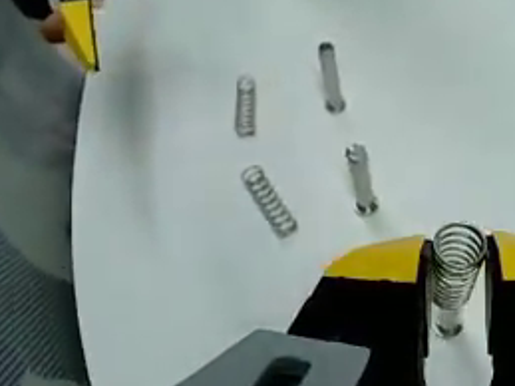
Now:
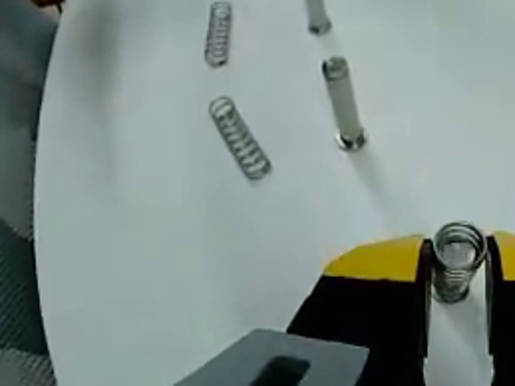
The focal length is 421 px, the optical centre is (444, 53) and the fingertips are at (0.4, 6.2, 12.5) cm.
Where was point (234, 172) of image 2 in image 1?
[265, 230]
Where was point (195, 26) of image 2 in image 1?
[224, 98]
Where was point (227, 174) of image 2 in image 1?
[258, 232]
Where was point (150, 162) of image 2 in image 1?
[187, 218]
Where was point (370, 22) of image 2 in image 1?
[380, 96]
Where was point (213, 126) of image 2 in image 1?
[245, 190]
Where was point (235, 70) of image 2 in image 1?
[261, 140]
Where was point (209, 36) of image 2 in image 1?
[237, 108]
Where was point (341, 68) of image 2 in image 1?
[360, 153]
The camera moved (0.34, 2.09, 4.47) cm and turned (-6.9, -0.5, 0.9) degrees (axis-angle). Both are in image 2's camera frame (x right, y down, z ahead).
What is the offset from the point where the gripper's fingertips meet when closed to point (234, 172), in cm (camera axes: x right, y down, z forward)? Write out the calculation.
In image 1: (265, 230)
Lens distortion: large, but it has little effect on this depth
Without the rotation = (265, 230) rotated by (6.9, 0.5, -0.9) degrees = (279, 175)
Shift in x = 279 - 234 = 45 px
Pixels from centre = 279 - 444 = -165 px
Depth = (focal length × move right - pixels from centre × move ahead) / shift = (421 × 0.34 - (-165) × 4.47) / 45 = (143.14 - (-737.55)) / 45 = 880.69 / 45 = 19.6 cm
Right of the camera ≈ -11.1 cm
Down from the camera ≈ 6.3 cm
Offset = (right, down, depth) - fingertips = (-11.1, 6.3, 19.6) - (0.4, 6.2, 12.5) = (-11.5, 0.1, 7.1) cm
Would closing now pinch that exact spot? no
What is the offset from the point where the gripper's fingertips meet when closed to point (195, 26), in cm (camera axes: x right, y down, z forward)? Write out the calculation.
In image 1: (224, 98)
Lens distortion: too large to triangulate
Depth ≈ 27.0 cm
Right of the camera ≈ -18.2 cm
Down from the camera ≈ -1.9 cm
Offset = (right, down, depth) - fingertips = (-18.2, -1.9, 27.0) - (0.4, 6.2, 12.5) = (-18.6, -8.1, 14.5) cm
Would closing now pinch that exact spot? no
